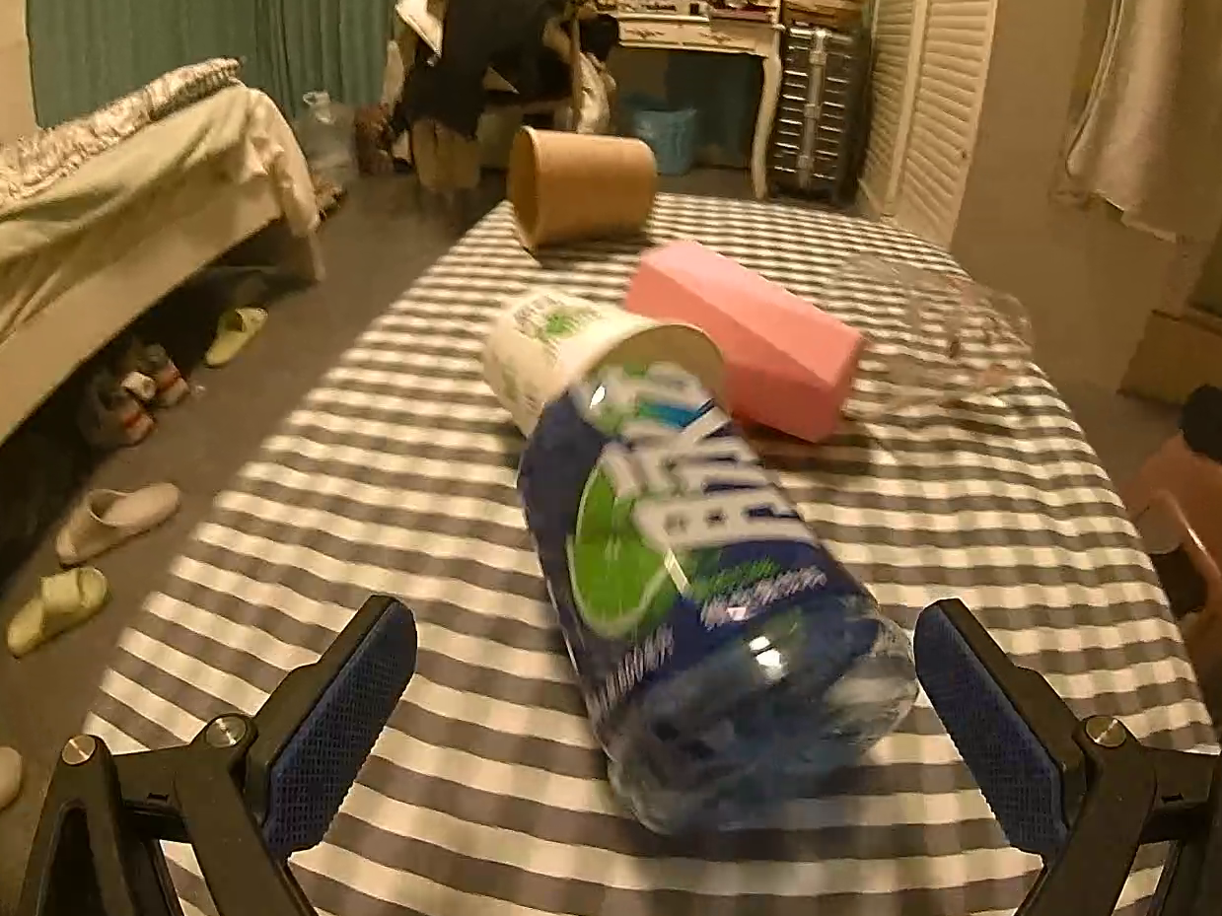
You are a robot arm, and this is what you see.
If the camera's near clipping plane were pushed steadily outward, which of the brown paper cup at pixel [568, 184] or the blue-labelled bottle at pixel [738, 669] would get clipped first?
the blue-labelled bottle
Which is horizontally closer to the image's left edge, the white printed cup at pixel [546, 340] or the blue-labelled bottle at pixel [738, 669]?
the white printed cup
If this photo were printed on thin paper and viewed through the back against a light, would the white printed cup at pixel [546, 340] appear to the right or left of the blue-labelled bottle at pixel [738, 669]?
right
